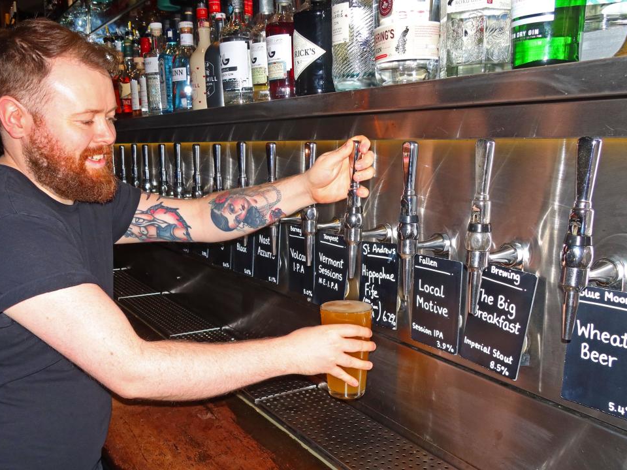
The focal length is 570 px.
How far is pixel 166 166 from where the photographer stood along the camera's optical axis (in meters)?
2.54

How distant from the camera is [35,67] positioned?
1279 mm

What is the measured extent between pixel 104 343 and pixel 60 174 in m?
0.51

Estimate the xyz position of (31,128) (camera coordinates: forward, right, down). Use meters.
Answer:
(1.32, -0.66, -0.25)

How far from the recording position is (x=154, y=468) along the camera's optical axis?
130 cm

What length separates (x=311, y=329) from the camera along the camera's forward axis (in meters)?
1.18

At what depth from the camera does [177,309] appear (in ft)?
7.83

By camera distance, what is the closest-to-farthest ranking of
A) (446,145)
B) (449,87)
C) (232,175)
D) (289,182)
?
(449,87), (446,145), (289,182), (232,175)

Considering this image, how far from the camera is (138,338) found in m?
1.13

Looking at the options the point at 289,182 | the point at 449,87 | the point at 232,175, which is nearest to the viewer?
the point at 449,87

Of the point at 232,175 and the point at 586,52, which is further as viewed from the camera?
the point at 232,175

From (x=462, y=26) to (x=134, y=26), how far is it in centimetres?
238

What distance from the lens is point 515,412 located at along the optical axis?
3.74 feet

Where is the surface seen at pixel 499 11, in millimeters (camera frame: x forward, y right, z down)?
(1037, 331, -400)

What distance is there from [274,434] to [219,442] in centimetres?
14

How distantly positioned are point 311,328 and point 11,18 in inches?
197

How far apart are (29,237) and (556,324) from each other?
39.2 inches

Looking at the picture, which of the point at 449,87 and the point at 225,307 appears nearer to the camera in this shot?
the point at 449,87

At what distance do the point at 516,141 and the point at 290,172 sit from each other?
800 mm

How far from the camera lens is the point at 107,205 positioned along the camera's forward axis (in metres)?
1.69

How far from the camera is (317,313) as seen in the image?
169 centimetres

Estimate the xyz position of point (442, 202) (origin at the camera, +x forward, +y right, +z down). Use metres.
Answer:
(1.26, 0.28, -0.07)
